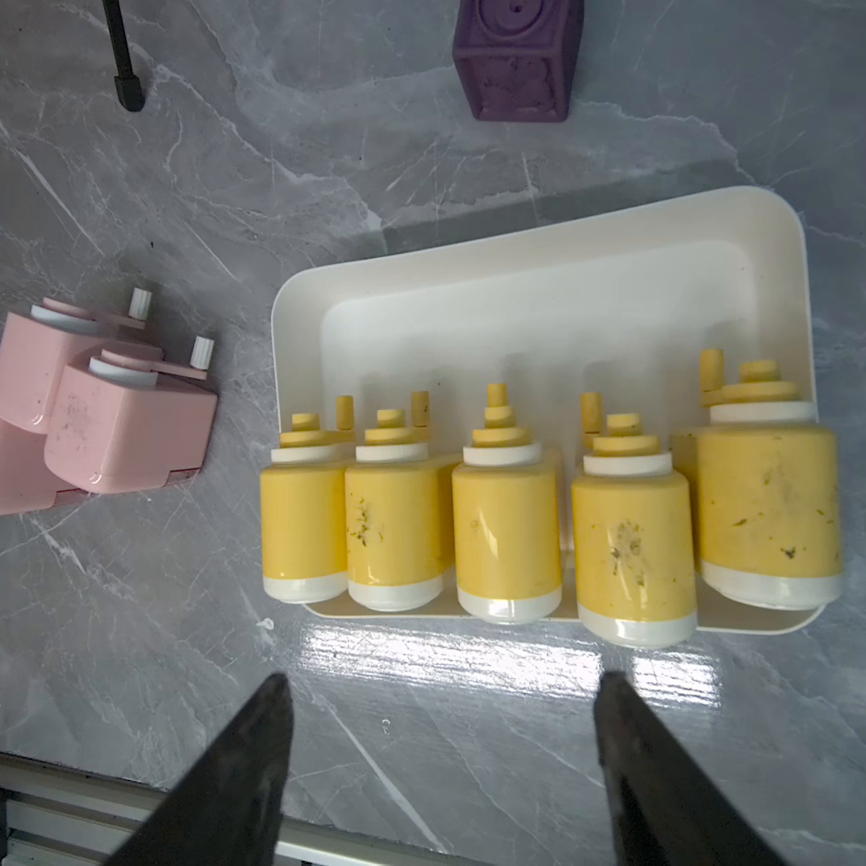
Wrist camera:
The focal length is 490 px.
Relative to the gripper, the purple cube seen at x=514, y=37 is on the right.
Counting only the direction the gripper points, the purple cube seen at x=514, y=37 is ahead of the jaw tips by 0.224 m.
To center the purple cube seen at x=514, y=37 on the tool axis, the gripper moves 0.032 m right and 0.138 m up.
